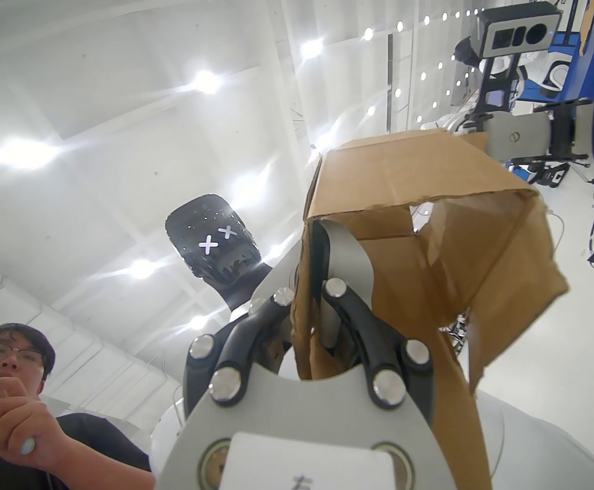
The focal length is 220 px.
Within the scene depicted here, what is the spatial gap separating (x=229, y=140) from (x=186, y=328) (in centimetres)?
315.8

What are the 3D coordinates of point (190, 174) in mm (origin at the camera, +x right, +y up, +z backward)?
(-1645, 876, -3208)

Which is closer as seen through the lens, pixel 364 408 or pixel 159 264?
pixel 364 408

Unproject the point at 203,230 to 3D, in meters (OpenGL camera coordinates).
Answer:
(-0.217, 0.008, -0.482)

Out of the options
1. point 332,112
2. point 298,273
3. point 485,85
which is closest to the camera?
point 298,273

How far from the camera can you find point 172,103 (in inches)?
110.25

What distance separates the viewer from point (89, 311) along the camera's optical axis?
3035 mm

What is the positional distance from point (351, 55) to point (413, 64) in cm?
190.8

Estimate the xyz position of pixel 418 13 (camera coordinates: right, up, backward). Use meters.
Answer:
(2.493, 4.746, -4.471)

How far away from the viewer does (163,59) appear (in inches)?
101.91

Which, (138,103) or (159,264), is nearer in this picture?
(138,103)

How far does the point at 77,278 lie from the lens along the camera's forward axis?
292.1 cm

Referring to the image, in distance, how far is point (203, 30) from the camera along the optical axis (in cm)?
270.5

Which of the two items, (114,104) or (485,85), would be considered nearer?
(485,85)

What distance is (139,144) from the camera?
2764mm

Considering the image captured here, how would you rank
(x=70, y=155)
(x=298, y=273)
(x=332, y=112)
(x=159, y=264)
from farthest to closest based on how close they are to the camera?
1. (x=332, y=112)
2. (x=159, y=264)
3. (x=70, y=155)
4. (x=298, y=273)

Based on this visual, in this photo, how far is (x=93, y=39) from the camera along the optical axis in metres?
2.16

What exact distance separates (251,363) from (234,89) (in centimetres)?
389.4

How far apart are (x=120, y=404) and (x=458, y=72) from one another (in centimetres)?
969.9

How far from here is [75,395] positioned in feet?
9.15

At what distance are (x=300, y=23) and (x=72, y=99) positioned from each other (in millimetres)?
3348

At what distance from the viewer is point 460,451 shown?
0.11 metres

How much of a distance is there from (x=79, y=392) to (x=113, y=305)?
1.34 m
